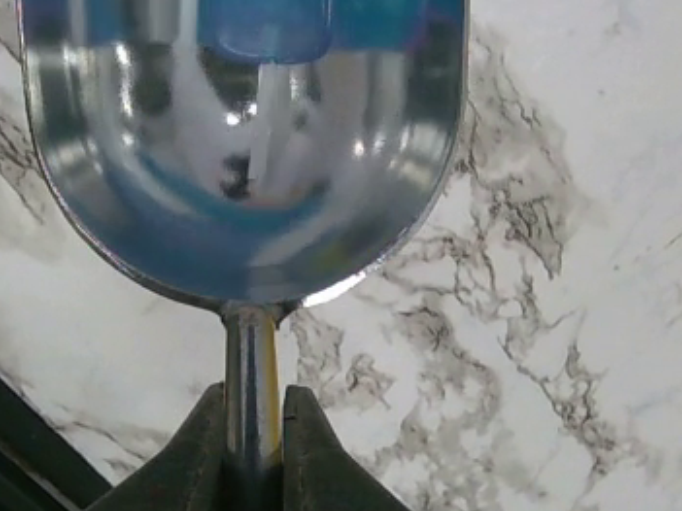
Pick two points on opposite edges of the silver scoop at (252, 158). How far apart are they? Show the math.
Physical span ≈ 6.0 cm
Opposite edges: (41, 158), (449, 158)
Span in the image = 449 − 41 = 408 px
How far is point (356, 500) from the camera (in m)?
0.088
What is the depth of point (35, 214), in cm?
24.8
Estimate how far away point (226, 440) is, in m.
0.111
